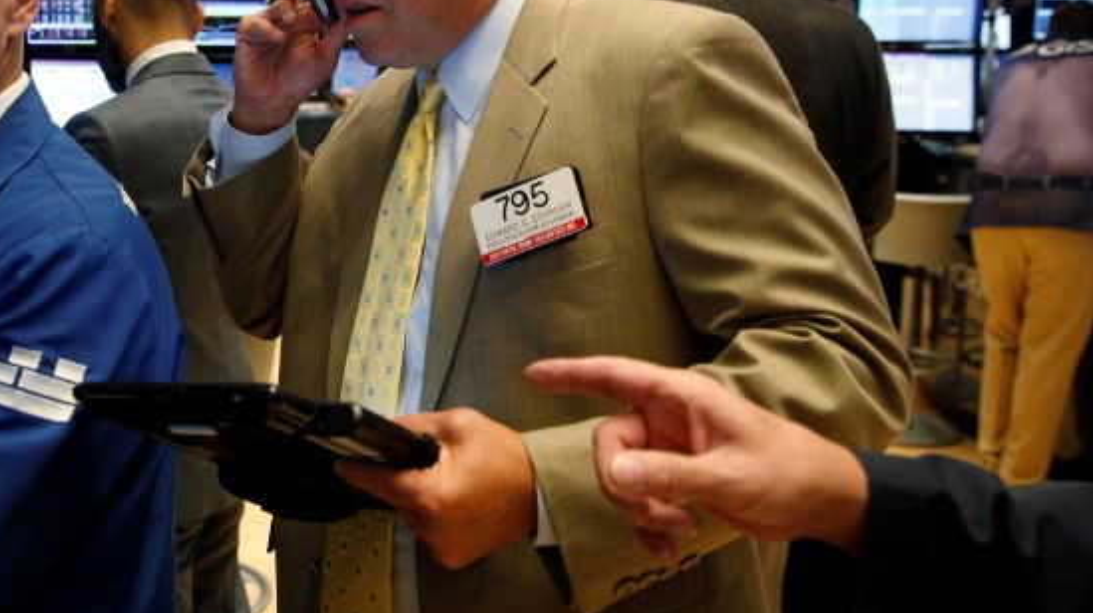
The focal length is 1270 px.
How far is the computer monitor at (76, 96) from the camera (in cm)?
360.4
